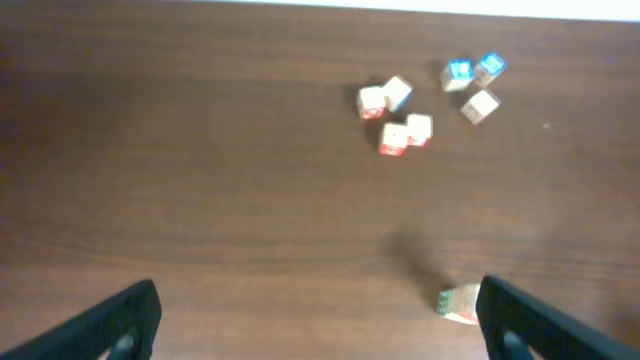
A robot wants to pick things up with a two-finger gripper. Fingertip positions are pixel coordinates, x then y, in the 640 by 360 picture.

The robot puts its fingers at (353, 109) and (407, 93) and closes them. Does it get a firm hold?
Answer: Yes

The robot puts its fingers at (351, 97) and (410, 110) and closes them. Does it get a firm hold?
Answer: Yes

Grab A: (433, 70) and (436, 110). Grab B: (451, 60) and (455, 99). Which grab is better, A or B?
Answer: B

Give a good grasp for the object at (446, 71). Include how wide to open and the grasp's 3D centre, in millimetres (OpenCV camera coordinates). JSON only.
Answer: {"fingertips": [[438, 66], [471, 93]], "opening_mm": 64, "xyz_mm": [200, -151, 485]}

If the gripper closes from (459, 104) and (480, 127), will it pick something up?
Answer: Yes

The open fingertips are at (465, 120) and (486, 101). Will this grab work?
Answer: Yes

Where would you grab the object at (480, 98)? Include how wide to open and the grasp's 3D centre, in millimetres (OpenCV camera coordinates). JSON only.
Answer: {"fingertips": [[454, 96], [497, 126]], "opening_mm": 75, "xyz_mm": [225, -101, 469]}

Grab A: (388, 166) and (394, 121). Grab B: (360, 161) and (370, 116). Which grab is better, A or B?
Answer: A

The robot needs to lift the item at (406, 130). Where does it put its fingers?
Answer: [[385, 119], [414, 162]]

